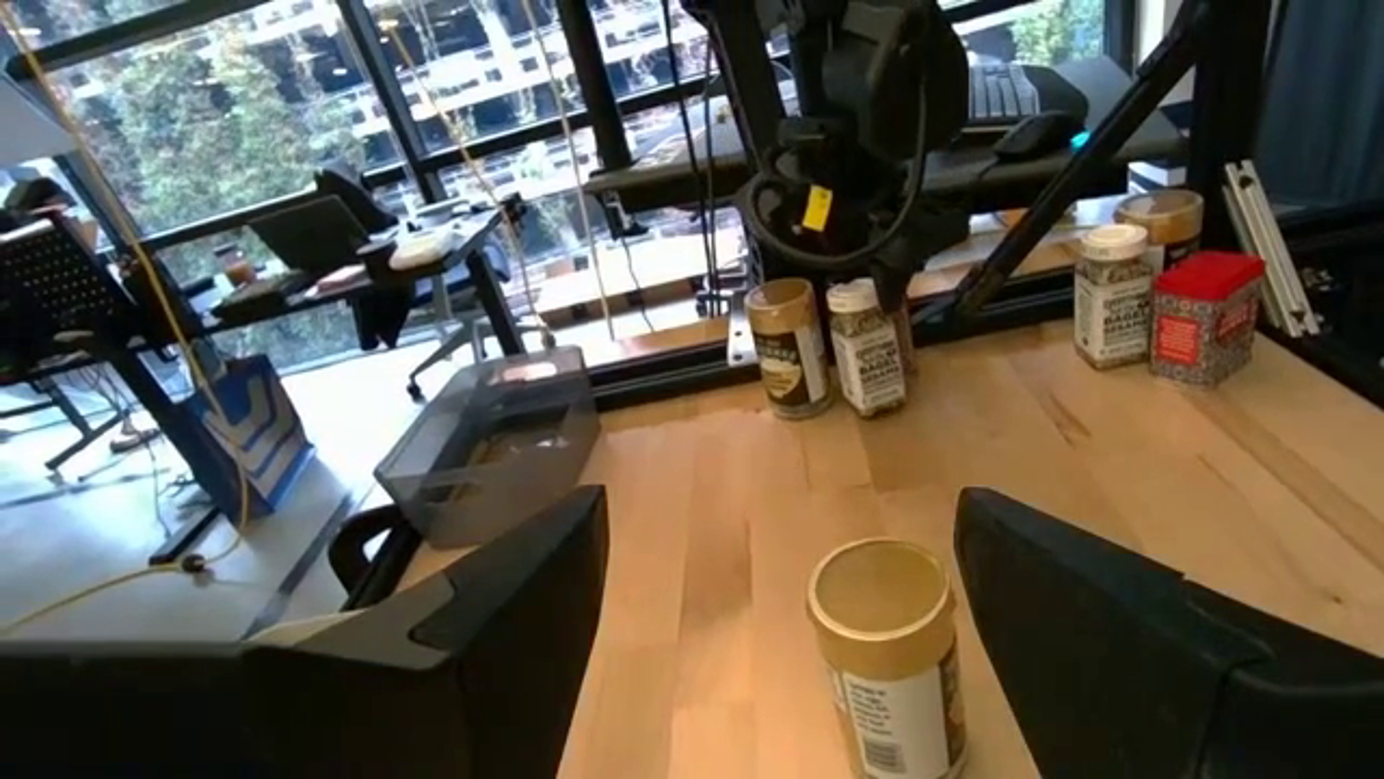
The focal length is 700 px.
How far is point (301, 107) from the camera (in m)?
3.22
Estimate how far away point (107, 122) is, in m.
3.21
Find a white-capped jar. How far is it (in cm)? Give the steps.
Location: (861, 325)
Opposite edges: (853, 282), (879, 414)
Span in pixels = √((879 − 853)² + (414 − 282)²) = 135 px
Physical span ≈ 11.4 cm
Distance = focal length × physical span / span in pixels = 700 × 11.4 / 135 = 59.1 cm
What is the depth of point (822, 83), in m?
0.43
